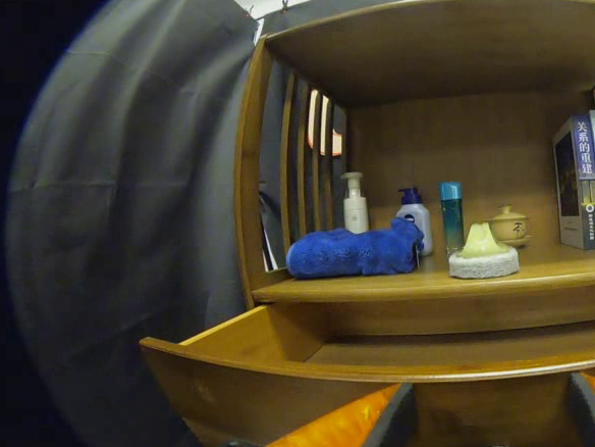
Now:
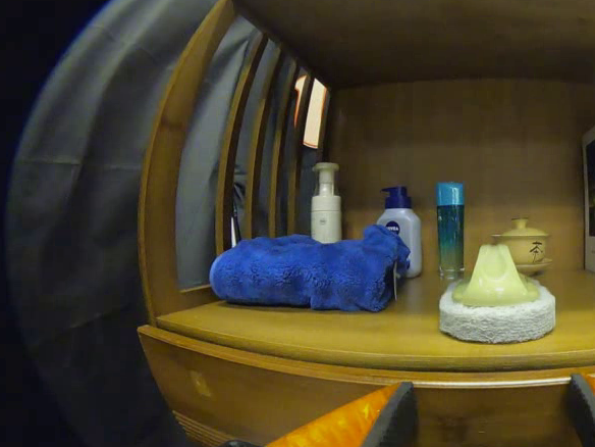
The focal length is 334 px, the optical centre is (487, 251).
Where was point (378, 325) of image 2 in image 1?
[410, 279]
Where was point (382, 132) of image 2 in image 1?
[392, 144]
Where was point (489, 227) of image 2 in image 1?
[482, 213]
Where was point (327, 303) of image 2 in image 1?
[375, 270]
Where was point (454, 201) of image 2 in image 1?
[454, 196]
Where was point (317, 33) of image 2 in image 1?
[334, 69]
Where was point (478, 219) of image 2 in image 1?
[473, 208]
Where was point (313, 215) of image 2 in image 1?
[346, 214]
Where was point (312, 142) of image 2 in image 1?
[337, 155]
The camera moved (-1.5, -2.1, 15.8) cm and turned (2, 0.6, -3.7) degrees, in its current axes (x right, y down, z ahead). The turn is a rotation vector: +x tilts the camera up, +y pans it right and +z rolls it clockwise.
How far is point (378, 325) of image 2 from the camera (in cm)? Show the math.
Same point in image 1: (410, 279)
Lens distortion: too large to triangulate
Depth ≈ 24.2 cm
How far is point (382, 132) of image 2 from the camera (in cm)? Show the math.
Same point in image 1: (392, 144)
Lens distortion: too large to triangulate
Depth ≈ 54.3 cm
